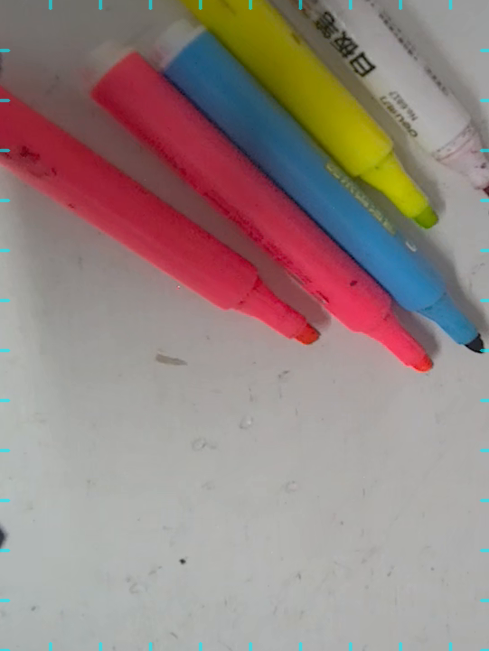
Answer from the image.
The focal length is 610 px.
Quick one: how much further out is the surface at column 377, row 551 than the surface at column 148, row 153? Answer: 4.4 centimetres.
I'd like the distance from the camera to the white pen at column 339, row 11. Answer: 14.8 centimetres.
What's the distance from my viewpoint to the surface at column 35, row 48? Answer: 15.6 centimetres.
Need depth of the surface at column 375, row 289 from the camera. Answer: 17.3 centimetres.
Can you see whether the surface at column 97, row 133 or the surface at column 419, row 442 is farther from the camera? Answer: The surface at column 419, row 442.
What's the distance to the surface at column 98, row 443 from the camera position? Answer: 18.7 centimetres.
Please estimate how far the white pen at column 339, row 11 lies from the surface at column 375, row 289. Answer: 7.4 centimetres.
